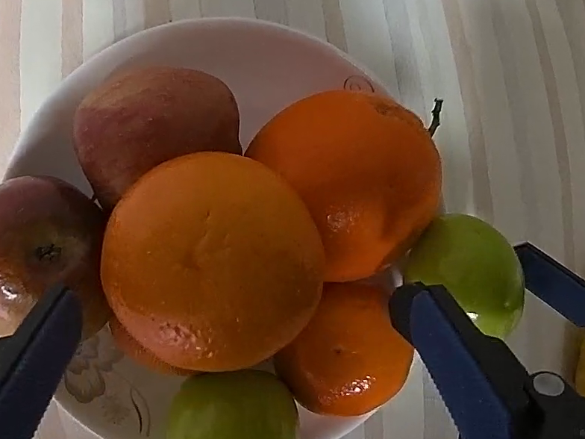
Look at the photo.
- closer one (the orange at (213, 252), the white bowl): the orange
- grip width for the orange at (213, 252): 60 mm
